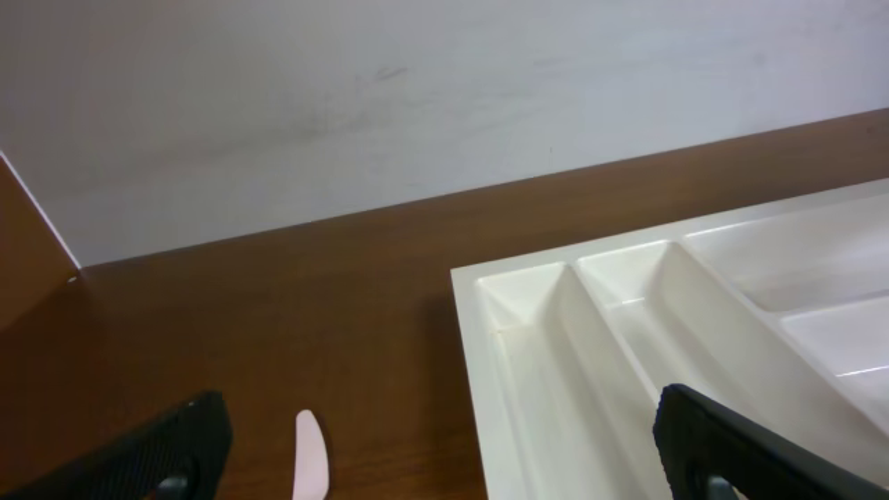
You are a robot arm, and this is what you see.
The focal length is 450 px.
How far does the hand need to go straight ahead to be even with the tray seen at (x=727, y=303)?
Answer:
0.170 m
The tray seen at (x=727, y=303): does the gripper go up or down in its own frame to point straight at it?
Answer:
down
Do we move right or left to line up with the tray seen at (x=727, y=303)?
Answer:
right
